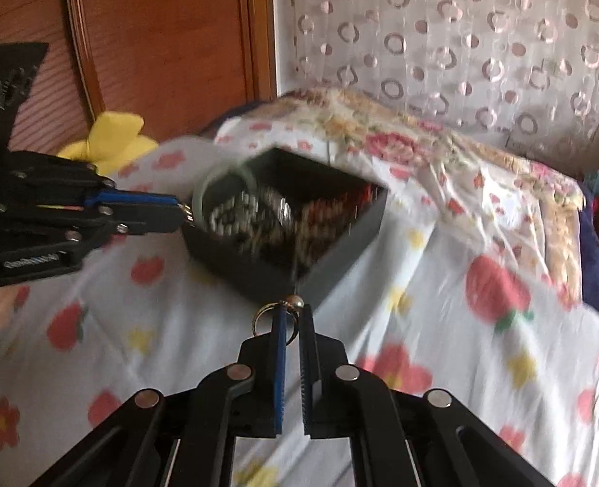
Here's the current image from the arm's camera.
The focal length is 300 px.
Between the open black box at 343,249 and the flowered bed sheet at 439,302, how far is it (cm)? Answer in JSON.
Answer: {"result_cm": 9.8}
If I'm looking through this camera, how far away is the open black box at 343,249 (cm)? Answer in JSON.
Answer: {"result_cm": 20.2}
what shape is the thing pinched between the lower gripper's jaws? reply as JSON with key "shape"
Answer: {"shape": "ring"}
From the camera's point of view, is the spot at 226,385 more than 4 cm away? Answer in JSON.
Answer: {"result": true}
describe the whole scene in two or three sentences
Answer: A black two-jaw gripper is holding a small gold-coloured ring over a white cloth printed with strawberries and flowers. Behind it is an open dark box with beaded jewelry inside, and another black gripper reaches in from the left. A patterned curtain and reddish-brown wood panels are in the background.
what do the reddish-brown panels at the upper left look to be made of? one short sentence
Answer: They look like wood.
